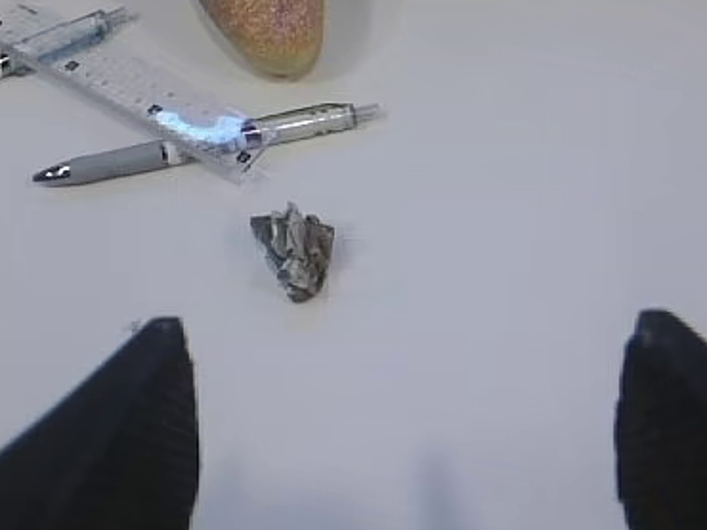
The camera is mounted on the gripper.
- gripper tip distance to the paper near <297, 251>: 24 cm
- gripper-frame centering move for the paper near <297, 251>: 4 cm to the left, 11 cm down
